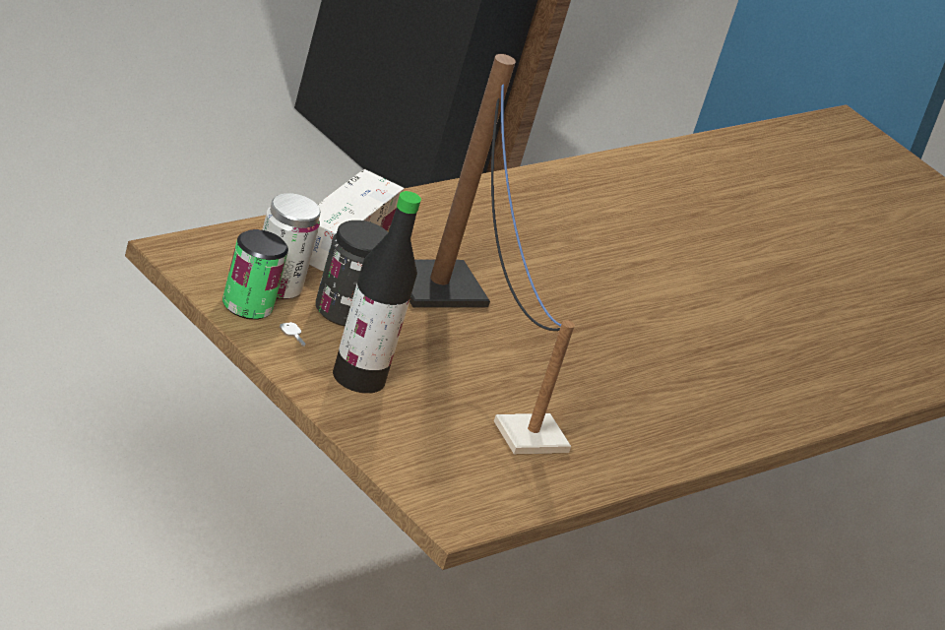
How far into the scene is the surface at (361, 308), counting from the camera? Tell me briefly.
I'd say 385 cm.

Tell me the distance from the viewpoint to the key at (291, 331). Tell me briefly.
The key at (291, 331) sits about 400 cm away.

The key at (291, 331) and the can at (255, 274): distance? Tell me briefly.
Around 10 cm.

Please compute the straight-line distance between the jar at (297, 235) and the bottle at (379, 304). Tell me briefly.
Estimated: 22 cm.

